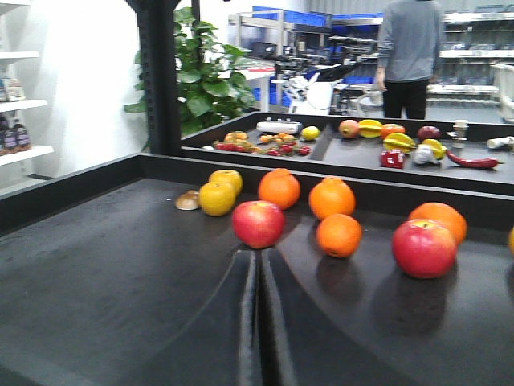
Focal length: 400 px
[request] If your gaze crosses the photo side to side and lands on the plant earlier than the orange seen at (338, 232), which edge is it heading toward, right or left?
[reply] right
[request] Scanning the image like a line of English text, which would you come to first, the orange seen at (338, 232) or the lemon?
[reply] the lemon
[request] If the robot was trying to centre the pinkish-red apple, did its aim overshoot to the right?
[reply] no
[request] From the camera's view, to catch the lemon before it topples sideways into the pinkish-red apple, put the support on its left or right side?
[reply] right
